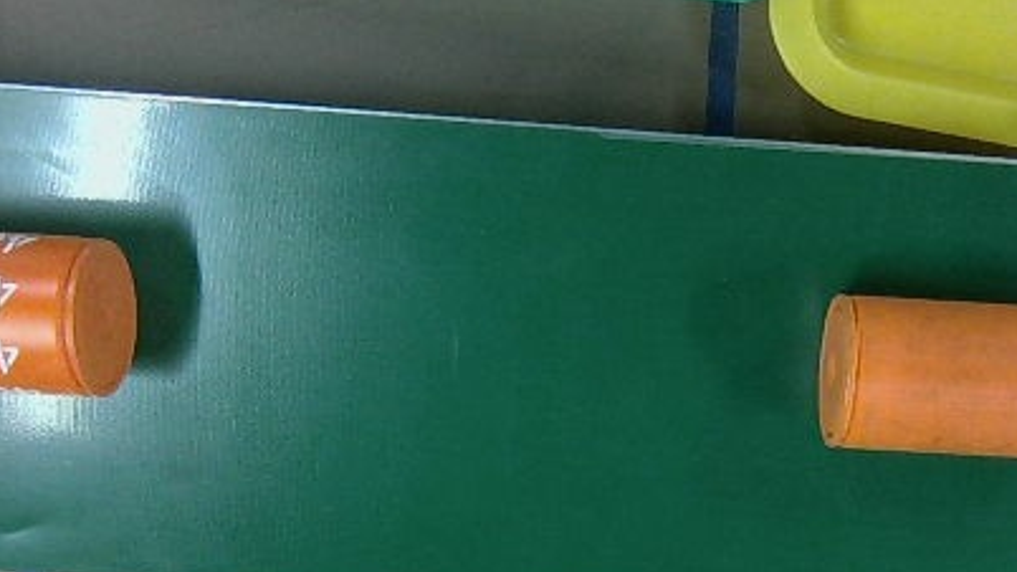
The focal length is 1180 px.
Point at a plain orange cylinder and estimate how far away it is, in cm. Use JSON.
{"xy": [972, 378], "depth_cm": 33.8}
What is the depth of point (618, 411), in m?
0.370
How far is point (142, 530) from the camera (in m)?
0.372
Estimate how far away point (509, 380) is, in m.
0.366
